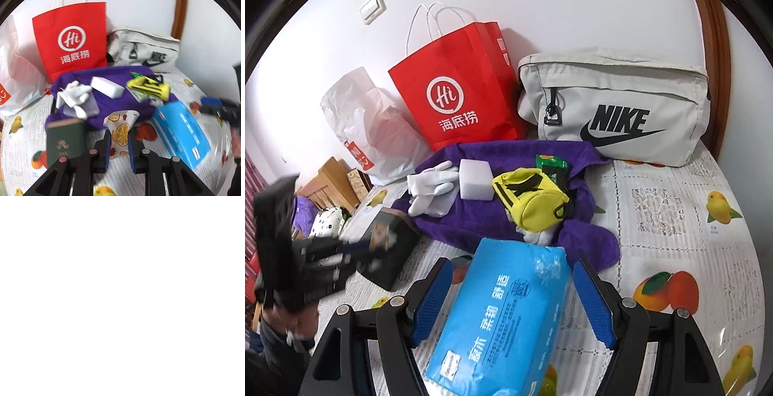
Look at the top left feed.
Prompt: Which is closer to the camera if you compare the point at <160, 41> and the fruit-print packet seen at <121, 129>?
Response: The nearer one is the fruit-print packet seen at <121, 129>.

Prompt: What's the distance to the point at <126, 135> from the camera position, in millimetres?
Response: 113 millimetres from the camera.

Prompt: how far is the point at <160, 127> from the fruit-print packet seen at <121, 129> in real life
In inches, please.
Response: Estimated: 5.2 inches.

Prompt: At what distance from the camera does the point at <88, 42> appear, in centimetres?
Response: Looks like 27.2 centimetres.

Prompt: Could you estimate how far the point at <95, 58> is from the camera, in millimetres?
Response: Its depth is about 324 millimetres.

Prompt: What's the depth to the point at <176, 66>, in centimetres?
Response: 62.6 centimetres.

